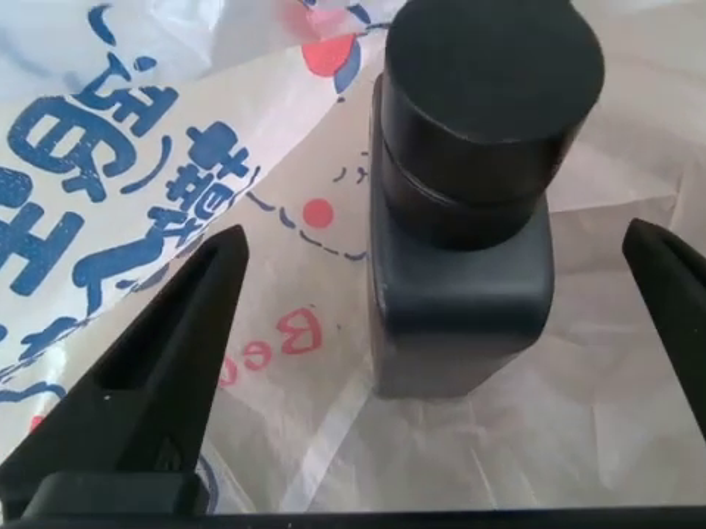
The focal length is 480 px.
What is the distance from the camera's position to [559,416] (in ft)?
0.56

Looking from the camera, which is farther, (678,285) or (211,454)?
(211,454)

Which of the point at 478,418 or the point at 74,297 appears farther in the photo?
the point at 478,418

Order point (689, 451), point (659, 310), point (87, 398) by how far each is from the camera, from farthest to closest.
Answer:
point (689, 451) → point (659, 310) → point (87, 398)

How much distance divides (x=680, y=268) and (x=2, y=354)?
6.05 inches

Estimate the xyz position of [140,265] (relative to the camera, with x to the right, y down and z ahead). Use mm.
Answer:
(-57, 0, 136)

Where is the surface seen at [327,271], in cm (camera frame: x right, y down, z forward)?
(-0.9, 0.3, 19.9)

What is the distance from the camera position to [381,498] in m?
0.17

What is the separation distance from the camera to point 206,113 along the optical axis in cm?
12.9

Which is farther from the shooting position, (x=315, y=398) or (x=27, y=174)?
(x=315, y=398)

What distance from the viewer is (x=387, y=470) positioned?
16.9 cm

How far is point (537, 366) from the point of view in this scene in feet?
0.59

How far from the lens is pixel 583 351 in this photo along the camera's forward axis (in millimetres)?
180

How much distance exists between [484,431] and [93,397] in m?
0.13

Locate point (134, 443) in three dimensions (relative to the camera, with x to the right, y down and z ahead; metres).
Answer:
(-0.031, 0.025, 0.071)

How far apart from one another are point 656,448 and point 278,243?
0.16m

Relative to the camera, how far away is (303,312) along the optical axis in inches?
7.57

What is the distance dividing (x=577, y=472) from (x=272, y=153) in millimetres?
152

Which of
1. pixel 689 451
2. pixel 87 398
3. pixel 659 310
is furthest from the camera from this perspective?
pixel 689 451

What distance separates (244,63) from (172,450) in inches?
3.66

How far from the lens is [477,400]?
174 mm

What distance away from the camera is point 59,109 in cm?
11.2

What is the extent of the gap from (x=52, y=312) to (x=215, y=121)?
0.204 feet
